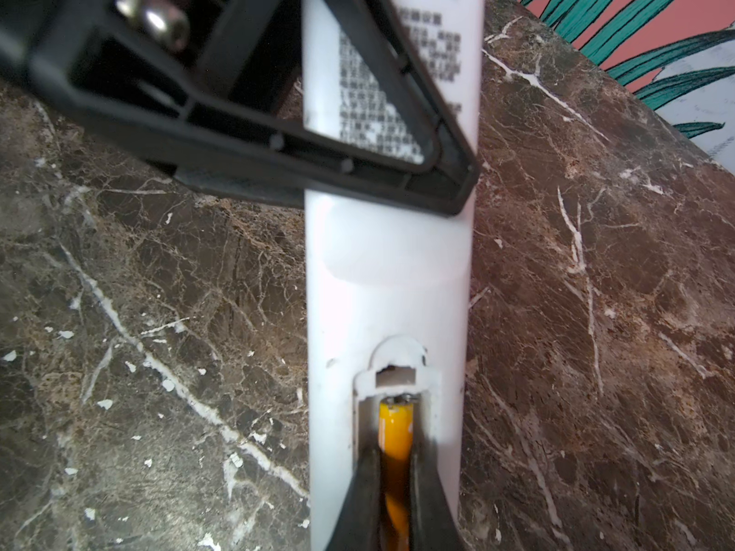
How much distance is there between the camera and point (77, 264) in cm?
24.0

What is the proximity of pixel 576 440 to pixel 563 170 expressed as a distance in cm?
22.1

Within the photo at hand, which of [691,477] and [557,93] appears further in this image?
[557,93]

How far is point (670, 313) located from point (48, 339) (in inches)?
17.99

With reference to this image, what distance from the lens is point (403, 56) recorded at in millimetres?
75

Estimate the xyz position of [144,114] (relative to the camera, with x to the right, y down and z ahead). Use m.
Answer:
(-0.037, -0.025, 0.056)

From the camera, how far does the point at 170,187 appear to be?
0.27 meters

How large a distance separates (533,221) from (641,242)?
0.329ft

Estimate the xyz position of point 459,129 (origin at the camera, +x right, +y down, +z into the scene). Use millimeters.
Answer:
(24, -35, 78)

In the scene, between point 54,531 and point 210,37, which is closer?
point 210,37

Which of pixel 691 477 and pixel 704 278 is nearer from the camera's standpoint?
pixel 691 477

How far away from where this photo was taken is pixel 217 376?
21.2 centimetres

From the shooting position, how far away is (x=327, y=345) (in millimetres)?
83

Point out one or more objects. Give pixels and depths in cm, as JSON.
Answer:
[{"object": "printed label", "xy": [374, 95], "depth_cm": 8.0}]

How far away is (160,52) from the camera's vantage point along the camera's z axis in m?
0.06

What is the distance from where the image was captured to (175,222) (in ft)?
0.83

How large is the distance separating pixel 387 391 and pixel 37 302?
0.27 metres

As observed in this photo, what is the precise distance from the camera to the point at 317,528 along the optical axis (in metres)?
0.09
